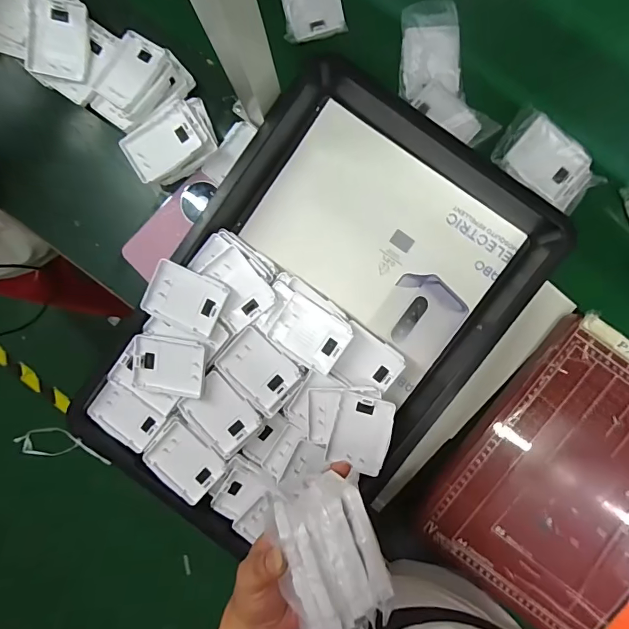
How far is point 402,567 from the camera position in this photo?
502 millimetres

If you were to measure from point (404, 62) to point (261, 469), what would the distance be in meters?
0.550

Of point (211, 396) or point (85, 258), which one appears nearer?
point (211, 396)

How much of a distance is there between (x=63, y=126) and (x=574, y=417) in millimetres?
760

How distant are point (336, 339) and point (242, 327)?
0.115 meters

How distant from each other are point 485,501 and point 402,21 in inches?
23.84

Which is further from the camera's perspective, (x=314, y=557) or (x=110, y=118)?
(x=110, y=118)

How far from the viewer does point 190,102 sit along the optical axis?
53.1 cm

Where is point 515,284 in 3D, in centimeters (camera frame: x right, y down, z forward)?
(24.9, -3.7, 51.7)

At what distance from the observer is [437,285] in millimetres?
540

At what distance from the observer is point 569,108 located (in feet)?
1.887

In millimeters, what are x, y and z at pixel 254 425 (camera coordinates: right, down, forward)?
(-74, 136, 516)

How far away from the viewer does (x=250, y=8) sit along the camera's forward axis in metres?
0.524

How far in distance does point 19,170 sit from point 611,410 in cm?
79.7

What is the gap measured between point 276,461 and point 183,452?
118 mm

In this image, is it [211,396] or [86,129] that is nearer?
[211,396]

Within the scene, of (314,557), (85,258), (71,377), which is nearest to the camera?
(314,557)

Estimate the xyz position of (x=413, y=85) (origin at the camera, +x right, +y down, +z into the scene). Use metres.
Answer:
(0.128, -0.295, 0.537)

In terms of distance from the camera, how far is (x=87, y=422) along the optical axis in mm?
534

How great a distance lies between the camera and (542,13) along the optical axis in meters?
0.541

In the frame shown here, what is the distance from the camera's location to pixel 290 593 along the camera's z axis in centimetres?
32.4

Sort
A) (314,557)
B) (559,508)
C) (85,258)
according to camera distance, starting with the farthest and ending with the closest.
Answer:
(85,258), (559,508), (314,557)

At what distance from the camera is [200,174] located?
53.8 centimetres
